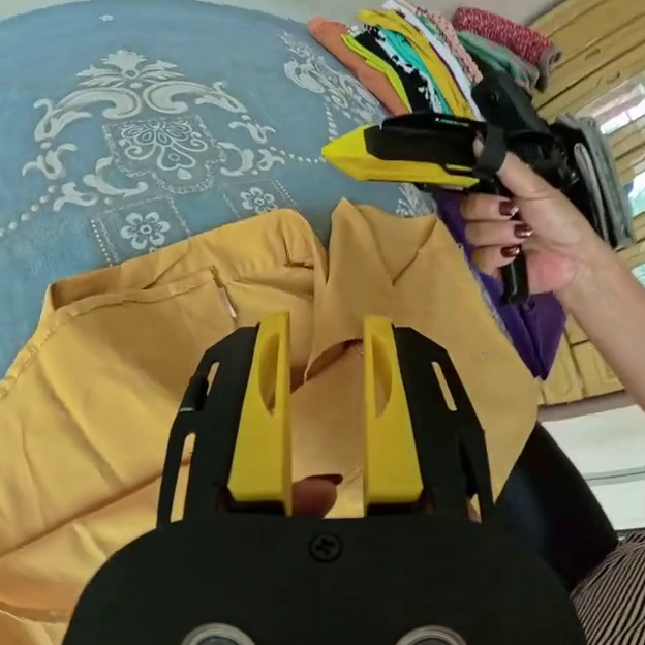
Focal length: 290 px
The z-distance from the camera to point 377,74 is forty-eight centimetres.
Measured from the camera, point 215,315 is nineteen centimetres away.
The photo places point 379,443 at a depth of seven centimetres.
